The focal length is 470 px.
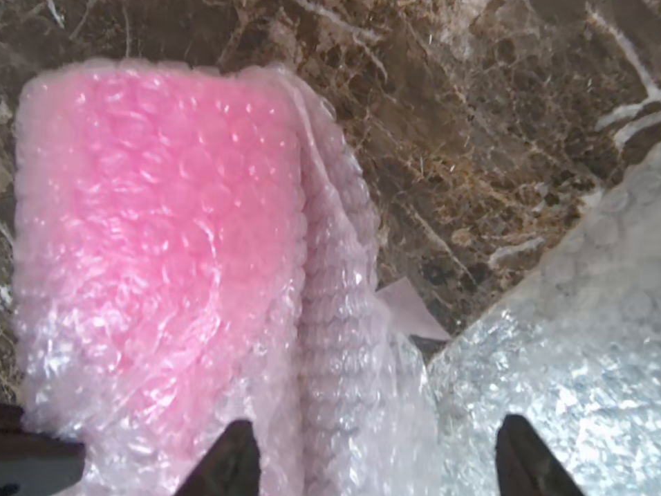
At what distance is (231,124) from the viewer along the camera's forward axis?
0.498 ft

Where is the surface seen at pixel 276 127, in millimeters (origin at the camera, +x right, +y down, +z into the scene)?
(-18, -39, 158)

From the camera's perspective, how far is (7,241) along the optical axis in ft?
0.87

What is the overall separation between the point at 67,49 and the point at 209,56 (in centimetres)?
8.5

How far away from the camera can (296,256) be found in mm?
166

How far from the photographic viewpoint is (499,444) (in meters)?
0.10

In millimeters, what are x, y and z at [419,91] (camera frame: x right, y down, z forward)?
(40, -65, 197)

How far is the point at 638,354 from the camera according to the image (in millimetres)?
164

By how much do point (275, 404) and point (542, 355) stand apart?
9.8 centimetres

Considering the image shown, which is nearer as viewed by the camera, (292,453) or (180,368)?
(180,368)

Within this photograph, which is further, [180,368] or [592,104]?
[592,104]

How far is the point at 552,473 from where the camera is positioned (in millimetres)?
79

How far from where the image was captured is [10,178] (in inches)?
10.39

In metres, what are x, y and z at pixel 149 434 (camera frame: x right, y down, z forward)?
(-0.054, 0.051, 0.156)

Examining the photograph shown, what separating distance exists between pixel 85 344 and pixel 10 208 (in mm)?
157

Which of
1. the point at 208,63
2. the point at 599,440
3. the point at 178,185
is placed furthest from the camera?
the point at 208,63

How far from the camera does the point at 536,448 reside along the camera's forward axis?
0.09 meters

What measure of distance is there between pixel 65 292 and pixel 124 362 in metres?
0.03

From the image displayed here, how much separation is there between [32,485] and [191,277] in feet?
0.23

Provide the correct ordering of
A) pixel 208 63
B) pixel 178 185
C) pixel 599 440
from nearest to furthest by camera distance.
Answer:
1. pixel 178 185
2. pixel 599 440
3. pixel 208 63

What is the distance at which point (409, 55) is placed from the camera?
0.20 metres

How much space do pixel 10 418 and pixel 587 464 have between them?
0.615 ft

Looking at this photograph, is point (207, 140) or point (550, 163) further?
point (550, 163)
